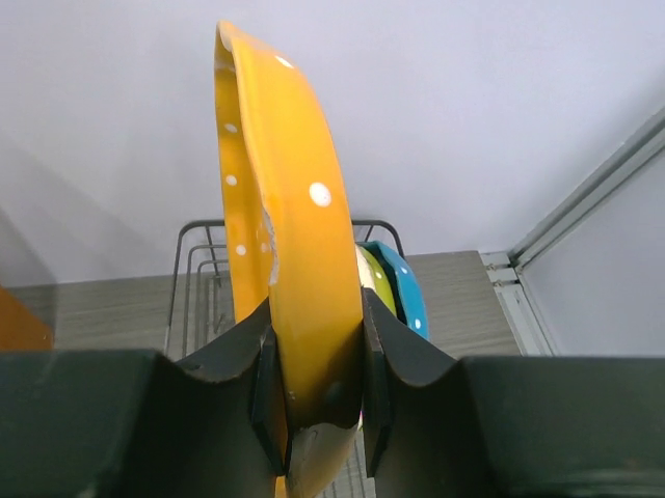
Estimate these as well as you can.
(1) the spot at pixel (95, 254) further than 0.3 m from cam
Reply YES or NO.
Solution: YES
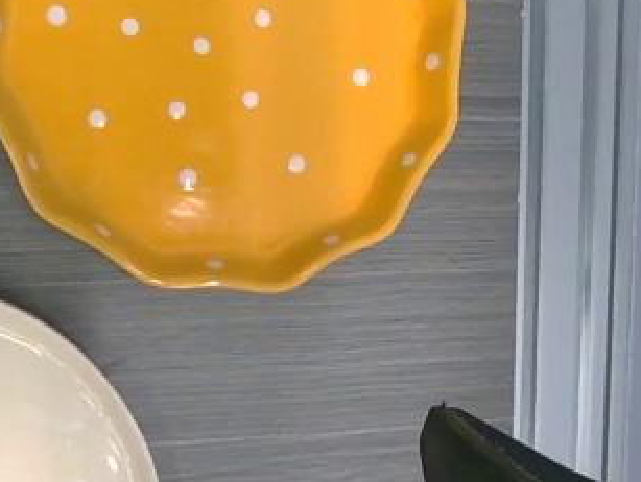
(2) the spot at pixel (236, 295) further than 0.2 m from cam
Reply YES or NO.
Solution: YES
